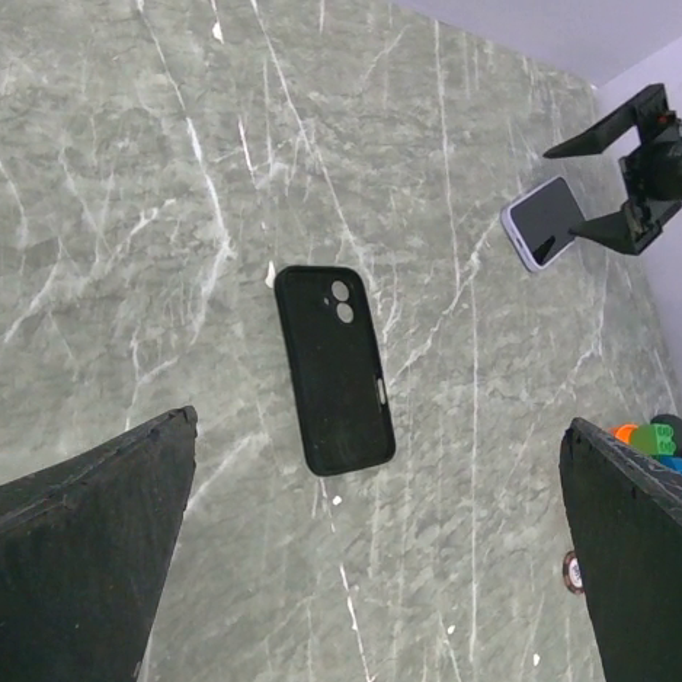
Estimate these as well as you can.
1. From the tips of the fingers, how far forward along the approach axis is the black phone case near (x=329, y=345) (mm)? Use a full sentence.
Along the gripper's pointing direction, the black phone case near (x=329, y=345) lies ahead of the fingertips by 216 mm.
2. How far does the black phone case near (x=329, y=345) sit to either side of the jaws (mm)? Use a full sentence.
The left/right gap between the gripper fingers and the black phone case near (x=329, y=345) measures 50 mm left.
